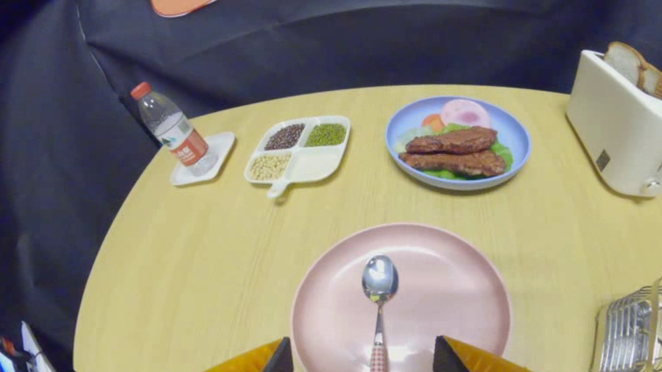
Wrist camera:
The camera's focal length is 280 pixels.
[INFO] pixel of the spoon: (378,330)
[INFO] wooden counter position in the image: (197,250)
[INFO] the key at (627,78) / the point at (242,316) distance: no key visible
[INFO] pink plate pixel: (450,285)
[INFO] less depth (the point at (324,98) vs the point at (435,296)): the point at (435,296)
